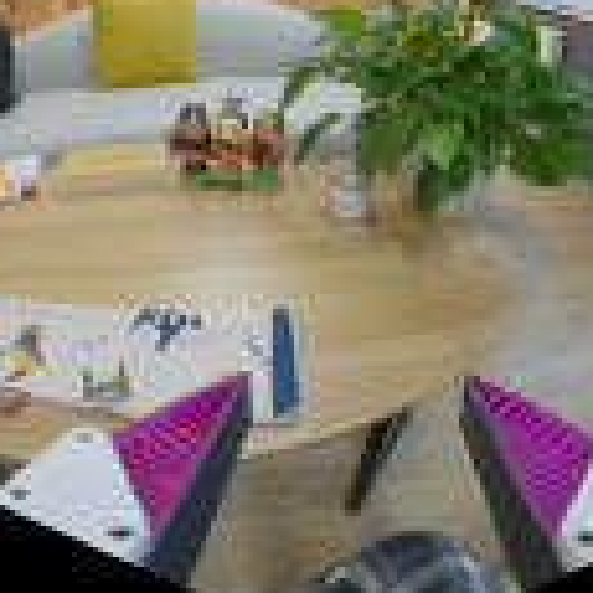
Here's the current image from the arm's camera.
Question: What's the distance to the surface at [440, 105] from the camera position?
Answer: 452 millimetres

Question: Distance, the desk at [404, 306] to the surface at [420, 74]?
Answer: 283 millimetres

Question: Quick sanity check: the desk at [404, 306] more than 400 millimetres out from the camera?
Answer: Yes

Question: Depth reading at the surface at [420, 74]?
Answer: 485 millimetres

